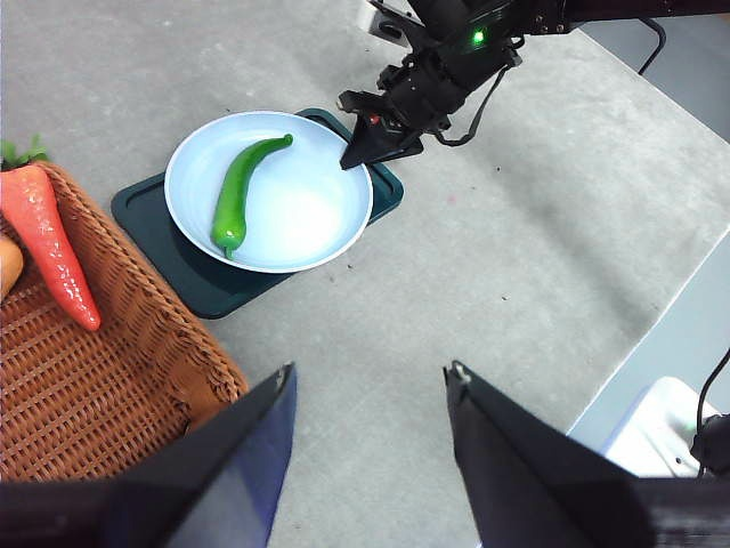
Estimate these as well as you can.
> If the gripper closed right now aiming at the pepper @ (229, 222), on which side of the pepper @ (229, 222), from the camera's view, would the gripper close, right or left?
Right
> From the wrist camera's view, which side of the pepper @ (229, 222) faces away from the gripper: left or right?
Left
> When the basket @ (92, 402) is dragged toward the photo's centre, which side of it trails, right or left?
Left
